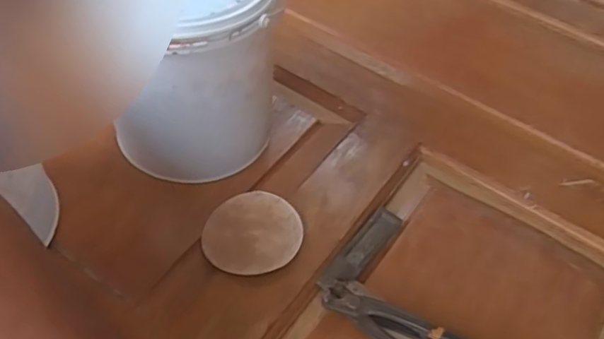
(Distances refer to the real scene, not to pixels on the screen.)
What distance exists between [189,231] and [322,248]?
0.20m

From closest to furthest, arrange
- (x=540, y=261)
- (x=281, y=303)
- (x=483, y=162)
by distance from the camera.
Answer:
1. (x=281, y=303)
2. (x=540, y=261)
3. (x=483, y=162)

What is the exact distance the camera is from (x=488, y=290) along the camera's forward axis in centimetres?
52.8

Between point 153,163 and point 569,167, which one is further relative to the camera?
point 569,167

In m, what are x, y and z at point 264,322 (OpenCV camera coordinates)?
(-0.032, 0.133, 0.474)

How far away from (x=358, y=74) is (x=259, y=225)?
0.27m

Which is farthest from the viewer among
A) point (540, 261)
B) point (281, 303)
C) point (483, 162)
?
point (483, 162)

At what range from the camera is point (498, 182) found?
0.60 m

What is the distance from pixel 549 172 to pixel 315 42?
337mm

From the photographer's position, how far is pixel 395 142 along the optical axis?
61.2cm

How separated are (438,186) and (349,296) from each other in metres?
0.19

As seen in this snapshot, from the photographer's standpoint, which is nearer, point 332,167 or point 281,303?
point 281,303

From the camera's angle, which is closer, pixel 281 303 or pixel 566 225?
pixel 281 303

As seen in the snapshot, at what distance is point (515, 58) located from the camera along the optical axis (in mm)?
766

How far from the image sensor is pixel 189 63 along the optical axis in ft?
1.50

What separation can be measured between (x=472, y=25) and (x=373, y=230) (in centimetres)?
39.4

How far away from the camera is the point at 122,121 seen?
0.53 m

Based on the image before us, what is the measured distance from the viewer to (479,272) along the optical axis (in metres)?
0.54

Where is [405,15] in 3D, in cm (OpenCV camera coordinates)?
(15.5, -23.1, 81.9)

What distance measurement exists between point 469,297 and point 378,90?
0.28 meters

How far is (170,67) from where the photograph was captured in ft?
1.51

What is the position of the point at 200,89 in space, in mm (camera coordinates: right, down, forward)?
(-89, -71, 481)

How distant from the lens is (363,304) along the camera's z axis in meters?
0.48
